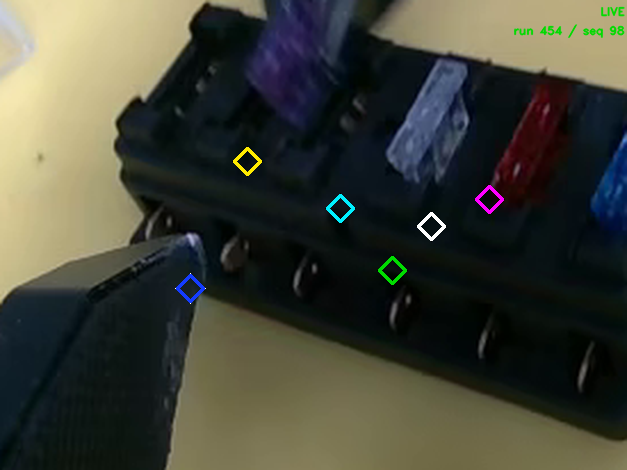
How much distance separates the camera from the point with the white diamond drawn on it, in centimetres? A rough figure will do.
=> About 13 cm from the camera.
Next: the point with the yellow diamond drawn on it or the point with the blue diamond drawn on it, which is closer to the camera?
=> The point with the blue diamond drawn on it is nearer the lens.
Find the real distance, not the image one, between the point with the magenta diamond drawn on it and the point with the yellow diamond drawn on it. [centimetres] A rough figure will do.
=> Looks like 4 cm.
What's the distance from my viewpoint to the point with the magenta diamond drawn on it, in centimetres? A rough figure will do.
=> About 13 cm.
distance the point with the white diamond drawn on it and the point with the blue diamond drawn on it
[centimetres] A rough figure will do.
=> Around 4 cm, point to point.
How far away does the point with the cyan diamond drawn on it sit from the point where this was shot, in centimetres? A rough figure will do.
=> Roughly 14 cm.
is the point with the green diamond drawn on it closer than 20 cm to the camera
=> Yep
